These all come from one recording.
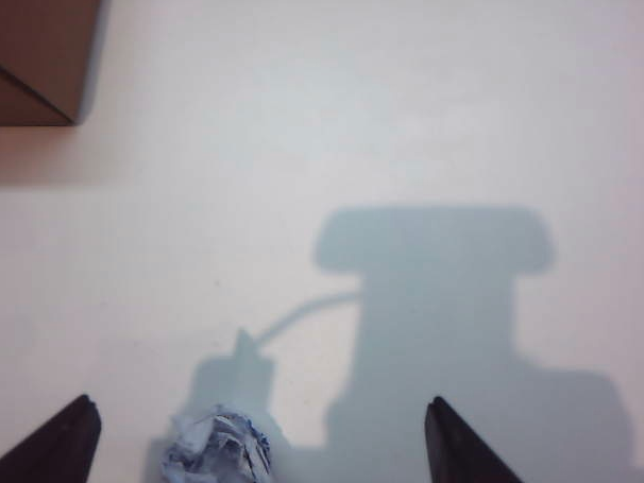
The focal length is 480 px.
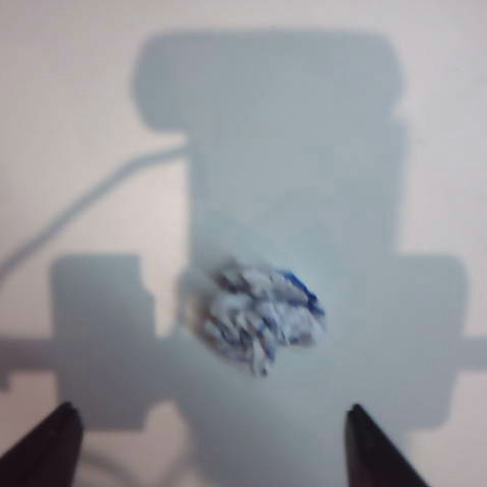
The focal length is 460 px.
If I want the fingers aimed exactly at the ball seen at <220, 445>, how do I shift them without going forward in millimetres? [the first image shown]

left 21 / down 61

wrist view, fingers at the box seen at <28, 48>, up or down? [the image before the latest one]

up

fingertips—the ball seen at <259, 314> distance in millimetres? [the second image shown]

57

